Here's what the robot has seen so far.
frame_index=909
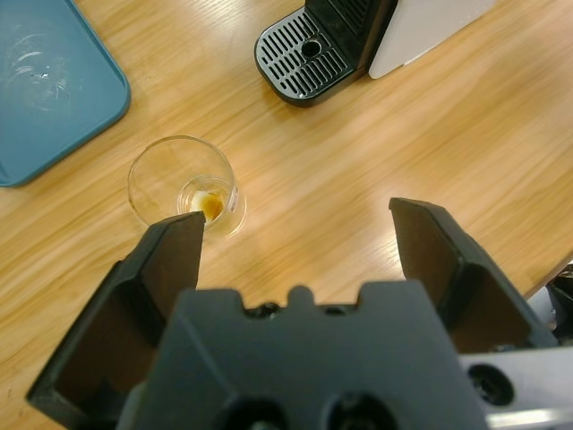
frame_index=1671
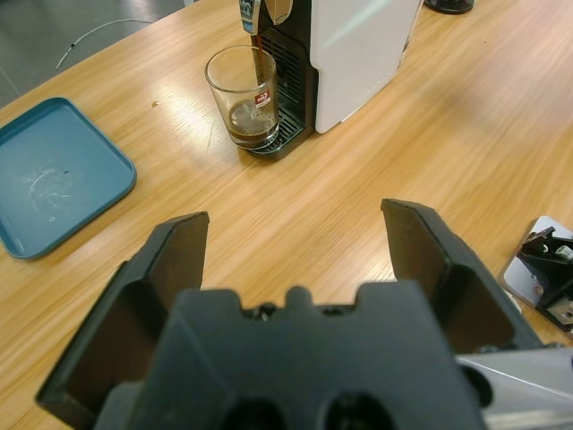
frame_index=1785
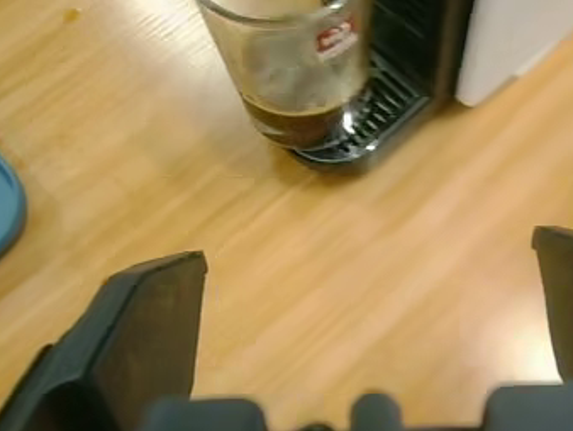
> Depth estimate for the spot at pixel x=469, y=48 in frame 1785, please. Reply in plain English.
Maybe 247 mm.
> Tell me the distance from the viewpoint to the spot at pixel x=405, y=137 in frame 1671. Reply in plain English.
Depth: 365 mm.
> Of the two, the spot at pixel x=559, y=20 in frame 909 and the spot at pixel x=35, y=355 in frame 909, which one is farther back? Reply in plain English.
The spot at pixel x=559, y=20 in frame 909 is deeper.
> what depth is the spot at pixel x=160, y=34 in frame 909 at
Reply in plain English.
275 mm.
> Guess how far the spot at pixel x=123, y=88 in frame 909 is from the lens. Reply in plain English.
It's 266 mm away.
